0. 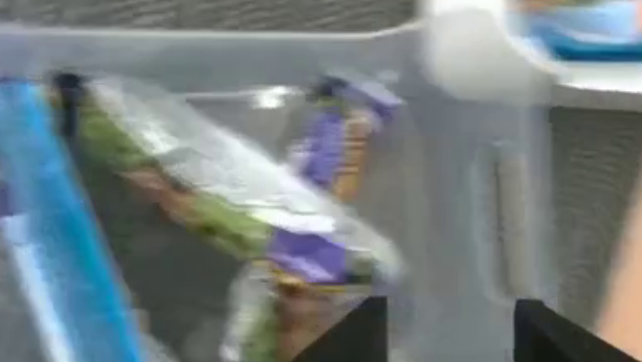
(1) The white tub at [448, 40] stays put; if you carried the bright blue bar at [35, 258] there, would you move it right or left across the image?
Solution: right
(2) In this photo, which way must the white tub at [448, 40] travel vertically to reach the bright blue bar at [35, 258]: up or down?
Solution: down
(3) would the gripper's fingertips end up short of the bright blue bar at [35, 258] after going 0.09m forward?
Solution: nope
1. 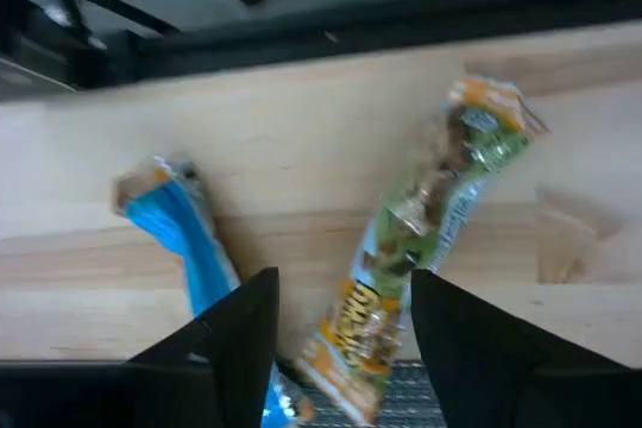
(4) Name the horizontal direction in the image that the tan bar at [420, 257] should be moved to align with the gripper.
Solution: left
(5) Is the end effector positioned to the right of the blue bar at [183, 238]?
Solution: yep
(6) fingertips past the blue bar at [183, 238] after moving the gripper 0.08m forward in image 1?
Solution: yep
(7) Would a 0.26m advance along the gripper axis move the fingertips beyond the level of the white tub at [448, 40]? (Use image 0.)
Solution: yep
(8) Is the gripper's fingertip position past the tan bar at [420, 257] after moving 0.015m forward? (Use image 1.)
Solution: nope
